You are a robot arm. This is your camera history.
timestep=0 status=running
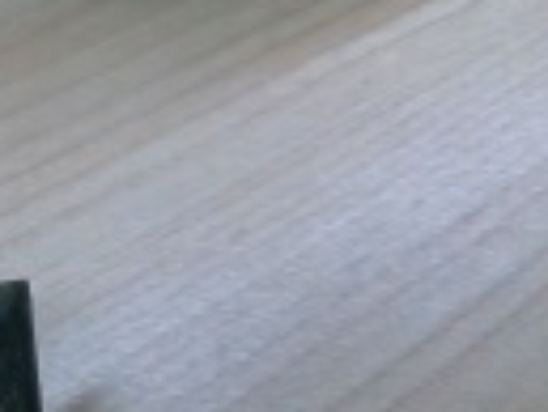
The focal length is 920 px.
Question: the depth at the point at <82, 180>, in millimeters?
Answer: About 120 mm from the camera.

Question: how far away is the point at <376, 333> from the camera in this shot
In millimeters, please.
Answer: Estimated at 108 mm.

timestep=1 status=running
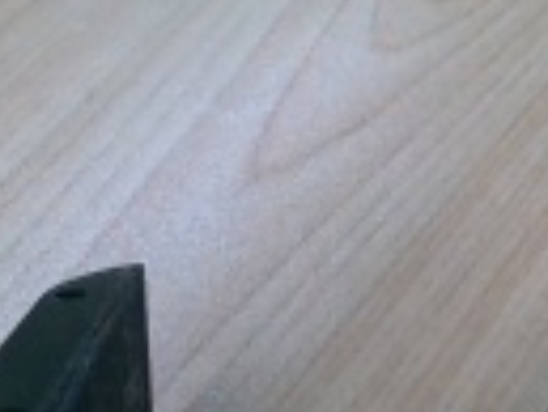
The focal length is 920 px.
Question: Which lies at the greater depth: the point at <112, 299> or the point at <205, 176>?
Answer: The point at <205, 176> is farther.

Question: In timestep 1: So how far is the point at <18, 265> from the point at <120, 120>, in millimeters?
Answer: I get 27 mm.

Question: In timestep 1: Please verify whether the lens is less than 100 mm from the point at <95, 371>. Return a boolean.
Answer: true

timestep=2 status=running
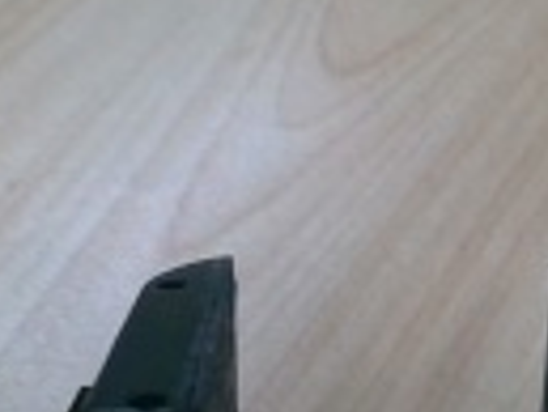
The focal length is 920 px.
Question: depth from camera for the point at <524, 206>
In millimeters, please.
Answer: Approximately 148 mm.

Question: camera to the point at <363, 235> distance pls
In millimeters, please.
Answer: Its depth is about 142 mm.

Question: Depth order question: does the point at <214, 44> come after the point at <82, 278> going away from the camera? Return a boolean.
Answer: true

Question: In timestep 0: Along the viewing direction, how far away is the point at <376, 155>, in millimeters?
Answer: Depth: 121 mm.

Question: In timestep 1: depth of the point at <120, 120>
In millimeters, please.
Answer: Estimated at 136 mm.

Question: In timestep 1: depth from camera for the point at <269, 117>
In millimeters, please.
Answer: Roughly 138 mm from the viewpoint.

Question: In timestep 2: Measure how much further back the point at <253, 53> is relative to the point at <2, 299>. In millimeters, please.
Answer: Looks like 32 mm.

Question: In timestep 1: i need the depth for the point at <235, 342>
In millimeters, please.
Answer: Maybe 118 mm.

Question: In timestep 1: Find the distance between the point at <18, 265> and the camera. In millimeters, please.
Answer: The camera is 122 mm from the point at <18, 265>.

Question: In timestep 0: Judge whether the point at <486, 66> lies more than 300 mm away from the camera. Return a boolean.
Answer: false

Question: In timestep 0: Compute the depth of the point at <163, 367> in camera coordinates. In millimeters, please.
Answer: Looks like 106 mm.

